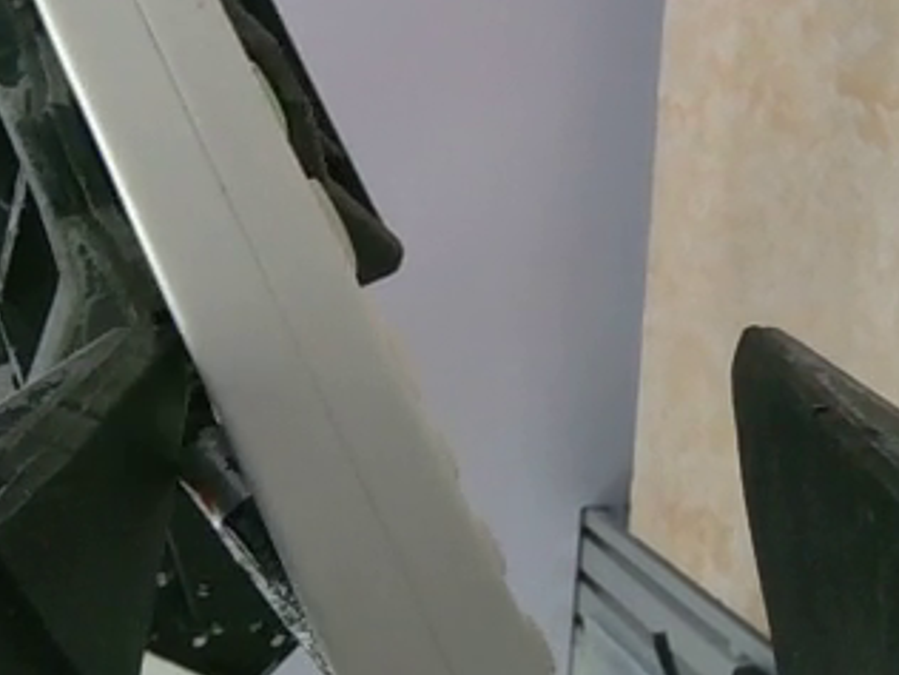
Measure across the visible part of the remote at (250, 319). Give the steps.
Physical size ≈ 1.8 cm
Edge pixels: (188, 349), (350, 273)
Size in pixels = √((350 − 188)² + (349 − 273)²) = 179 px
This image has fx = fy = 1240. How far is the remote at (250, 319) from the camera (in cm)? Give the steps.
Depth = focal length × physical size / size in pixels = 1240 × 1.8 / 179 = 12.5 cm
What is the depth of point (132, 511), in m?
0.12
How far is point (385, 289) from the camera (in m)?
0.76
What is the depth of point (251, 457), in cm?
12.3
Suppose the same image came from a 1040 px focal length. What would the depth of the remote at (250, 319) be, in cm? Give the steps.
Depth = focal length × physical size / size in pixels = 1040 × 1.8 / 179 = 10.5 cm
